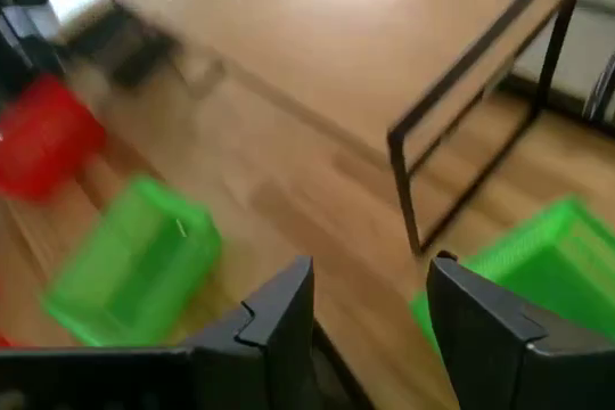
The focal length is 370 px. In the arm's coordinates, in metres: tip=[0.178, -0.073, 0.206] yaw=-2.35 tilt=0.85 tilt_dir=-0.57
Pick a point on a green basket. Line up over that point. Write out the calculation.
Green basket: at (128, 283)
Going straight down, the gripper lands at: (409, 347)
Offset right in the picture ~ -0.284 m
Offset up in the picture ~ 0.065 m
Picture right, in the arm's axes = (cos(yaw), sin(yaw)) = (cos(-2.35), sin(-2.35)) = (-0.703, -0.711)
Picture up, in the arm's axes = (-sin(yaw), cos(yaw)) = (0.711, -0.703)
Move = offset right * picture right + offset up * picture up = -0.284 * (-0.703, -0.711) + 0.065 * (0.711, -0.703) = (0.246, 0.156) m
Target = tip + move = (0.178, -0.073) + (0.246, 0.156) = (0.424, 0.083) m
Length of the move = sqrt(0.246**2 + 0.156**2) = 0.291 m
Already lined up (within 0.02 m)? 0.291 >= 0.02, so no
